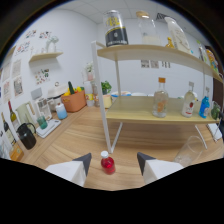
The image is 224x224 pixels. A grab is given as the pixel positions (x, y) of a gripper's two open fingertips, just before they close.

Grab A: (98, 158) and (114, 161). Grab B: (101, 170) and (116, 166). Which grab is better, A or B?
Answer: A

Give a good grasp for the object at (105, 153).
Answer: [[99, 161], [113, 158]]

